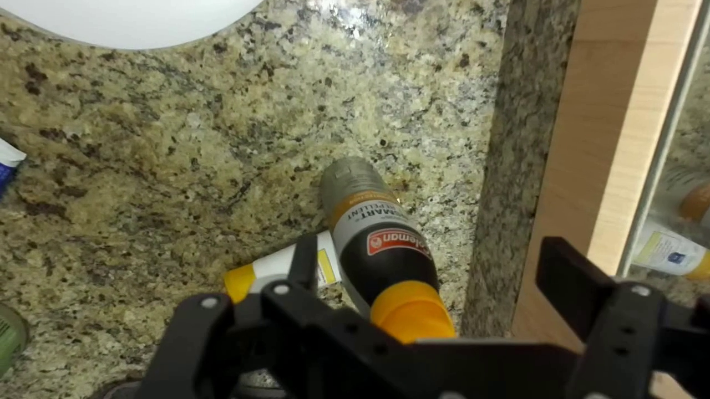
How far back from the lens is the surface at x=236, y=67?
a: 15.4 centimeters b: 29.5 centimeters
b
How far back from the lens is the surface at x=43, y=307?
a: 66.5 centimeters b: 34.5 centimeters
b
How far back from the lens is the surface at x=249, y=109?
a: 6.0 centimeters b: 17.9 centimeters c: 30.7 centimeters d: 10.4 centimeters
c
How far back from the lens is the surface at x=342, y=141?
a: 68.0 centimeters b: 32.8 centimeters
b
